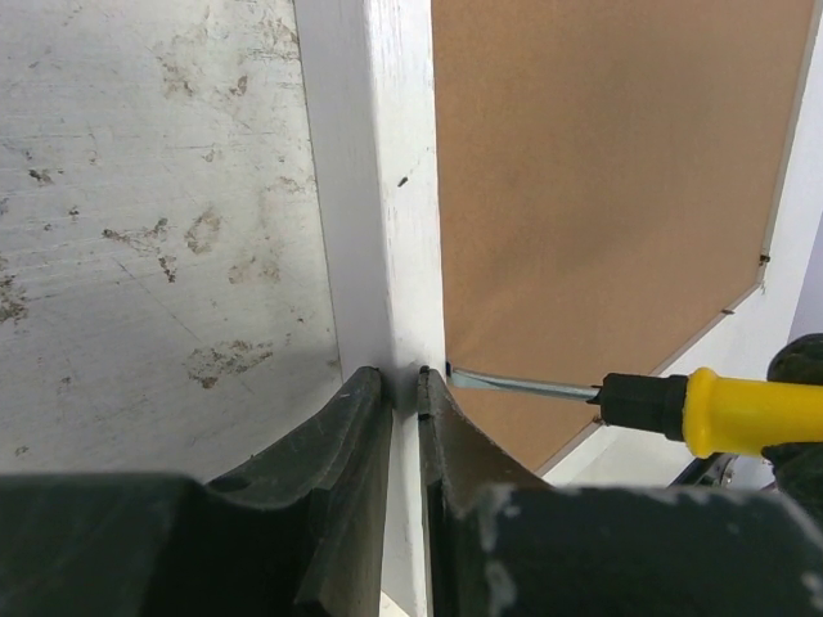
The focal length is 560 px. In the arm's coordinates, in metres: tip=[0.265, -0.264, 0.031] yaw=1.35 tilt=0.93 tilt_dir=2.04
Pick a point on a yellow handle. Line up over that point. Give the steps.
Yellow handle: at (746, 417)
Spot straight below the gripper: (350, 355)
Error right in the image ~ 0.019 m
Error up in the image ~ 0.012 m (measured in the arm's xy plane; from this camera angle, the point appears below the landing spot)
Image right, in the arm's axes = (cos(yaw), sin(yaw)) = (cos(1.35), sin(1.35)) = (0.219, 0.976)
Image up, in the arm's axes = (-sin(yaw), cos(yaw)) = (-0.976, 0.219)
Move = error right * image right + error up * image up = 0.019 * (0.219, 0.976) + 0.012 * (-0.976, 0.219) = (-0.008, 0.021) m
Target = tip + move = (0.265, -0.264) + (-0.008, 0.021) = (0.257, -0.243) m
Length of the move = sqrt((-0.008)**2 + 0.021**2) = 0.022 m
Lined up before moving (within 0.02 m)? 0.022 >= 0.02, so no
